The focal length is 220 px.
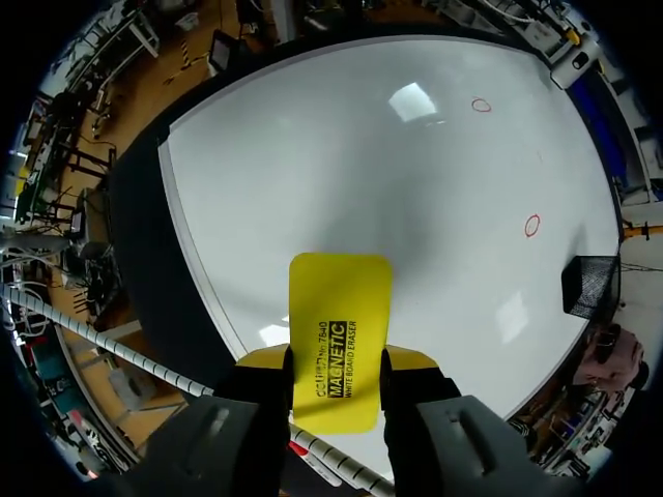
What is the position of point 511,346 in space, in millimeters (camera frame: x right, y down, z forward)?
(211, 112, 183)

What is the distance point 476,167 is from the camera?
18.3 cm

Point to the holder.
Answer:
[586,285]

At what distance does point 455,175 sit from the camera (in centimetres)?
18.2

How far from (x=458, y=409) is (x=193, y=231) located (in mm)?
232

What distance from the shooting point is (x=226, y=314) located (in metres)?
0.179

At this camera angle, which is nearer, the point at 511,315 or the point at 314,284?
the point at 314,284

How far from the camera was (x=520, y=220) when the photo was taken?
0.602 feet

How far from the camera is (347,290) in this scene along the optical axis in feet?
0.303

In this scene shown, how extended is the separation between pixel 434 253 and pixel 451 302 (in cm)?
5.1

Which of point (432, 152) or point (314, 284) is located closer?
point (314, 284)

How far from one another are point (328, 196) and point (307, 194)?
19 millimetres

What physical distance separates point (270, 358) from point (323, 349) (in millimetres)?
24

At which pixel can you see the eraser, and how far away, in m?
[339,320], 0.091 m

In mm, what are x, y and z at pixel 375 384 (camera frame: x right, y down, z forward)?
(18, 63, 90)

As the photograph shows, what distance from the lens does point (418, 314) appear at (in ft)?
0.596

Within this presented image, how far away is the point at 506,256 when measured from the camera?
0.601 ft

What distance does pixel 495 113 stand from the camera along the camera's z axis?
0.184 metres
